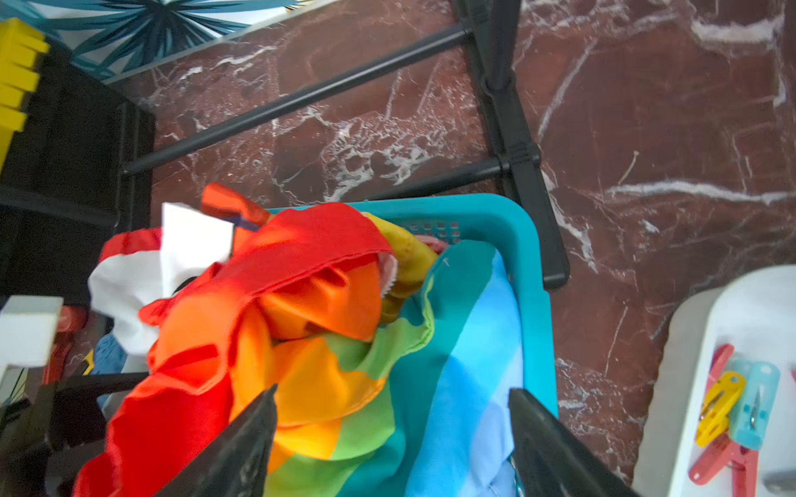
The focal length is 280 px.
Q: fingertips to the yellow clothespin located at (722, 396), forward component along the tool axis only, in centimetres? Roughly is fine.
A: 8 cm
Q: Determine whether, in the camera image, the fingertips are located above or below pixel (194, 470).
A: Above
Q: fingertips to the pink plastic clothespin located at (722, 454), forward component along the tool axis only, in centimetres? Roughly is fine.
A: 6 cm
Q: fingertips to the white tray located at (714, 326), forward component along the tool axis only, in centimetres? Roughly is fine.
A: 8 cm
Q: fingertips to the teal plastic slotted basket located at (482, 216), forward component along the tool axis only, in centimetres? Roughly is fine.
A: 12 cm
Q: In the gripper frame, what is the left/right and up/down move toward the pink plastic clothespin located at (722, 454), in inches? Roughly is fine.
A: Right by 10 in / down by 5 in
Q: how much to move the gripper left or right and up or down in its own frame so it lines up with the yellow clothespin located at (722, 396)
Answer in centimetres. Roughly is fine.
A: Right by 24 cm / down by 10 cm
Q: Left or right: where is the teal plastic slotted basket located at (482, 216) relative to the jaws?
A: Right
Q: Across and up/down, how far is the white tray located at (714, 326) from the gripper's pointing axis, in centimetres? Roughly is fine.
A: Right by 21 cm / down by 4 cm
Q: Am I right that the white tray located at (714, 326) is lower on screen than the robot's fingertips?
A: No
